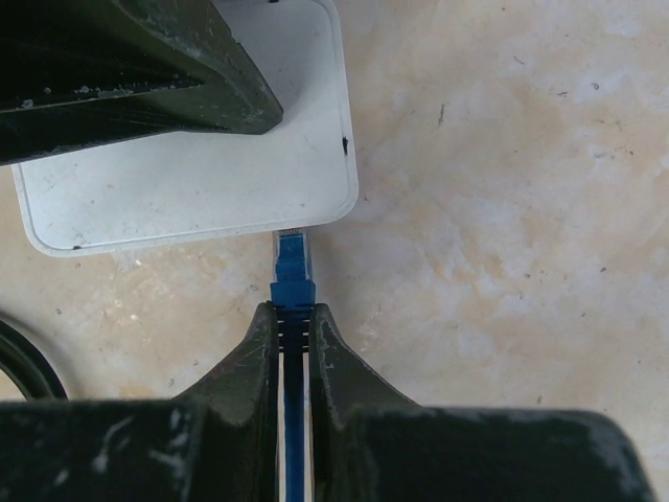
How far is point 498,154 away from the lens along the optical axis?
16.4 centimetres

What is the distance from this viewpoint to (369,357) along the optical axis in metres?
0.168

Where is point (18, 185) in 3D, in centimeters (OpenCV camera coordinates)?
(-9.8, -2.0, 13.4)

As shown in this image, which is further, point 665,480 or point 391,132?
point 665,480

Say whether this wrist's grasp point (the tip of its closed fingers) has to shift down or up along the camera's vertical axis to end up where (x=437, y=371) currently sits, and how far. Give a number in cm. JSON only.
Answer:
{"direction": "down", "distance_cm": 2.3}

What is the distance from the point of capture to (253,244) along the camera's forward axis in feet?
0.526

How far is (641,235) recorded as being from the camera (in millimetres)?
171

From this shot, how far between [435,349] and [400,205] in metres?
0.055

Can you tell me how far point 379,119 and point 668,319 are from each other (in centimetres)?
13.2

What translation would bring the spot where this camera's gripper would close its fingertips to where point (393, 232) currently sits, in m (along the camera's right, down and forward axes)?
(0.032, -0.028, 0.015)

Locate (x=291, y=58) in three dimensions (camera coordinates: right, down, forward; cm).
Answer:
(-1.3, -5.6, 13.1)

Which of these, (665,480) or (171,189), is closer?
(171,189)

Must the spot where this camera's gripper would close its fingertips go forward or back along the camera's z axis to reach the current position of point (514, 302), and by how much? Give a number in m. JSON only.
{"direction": "forward", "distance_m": 0.021}

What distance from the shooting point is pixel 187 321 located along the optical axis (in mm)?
161

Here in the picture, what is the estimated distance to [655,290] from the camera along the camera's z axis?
174 millimetres

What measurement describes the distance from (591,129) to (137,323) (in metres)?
0.178

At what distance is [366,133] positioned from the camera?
16.0 centimetres

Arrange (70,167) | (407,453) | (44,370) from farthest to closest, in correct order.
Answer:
1. (44,370)
2. (70,167)
3. (407,453)

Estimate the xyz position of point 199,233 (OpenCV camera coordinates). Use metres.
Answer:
(-0.042, -0.005, 0.139)

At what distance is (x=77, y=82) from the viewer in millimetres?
83

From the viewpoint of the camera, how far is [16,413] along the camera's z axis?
32 millimetres

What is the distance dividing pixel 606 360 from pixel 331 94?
14.2 cm

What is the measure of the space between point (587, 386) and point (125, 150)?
184 millimetres

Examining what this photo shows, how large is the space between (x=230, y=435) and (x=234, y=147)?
0.109m

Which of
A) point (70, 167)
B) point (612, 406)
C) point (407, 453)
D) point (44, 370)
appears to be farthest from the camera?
point (612, 406)

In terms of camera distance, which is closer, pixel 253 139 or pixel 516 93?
pixel 253 139

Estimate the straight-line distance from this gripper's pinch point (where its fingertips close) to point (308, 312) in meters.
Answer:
0.013
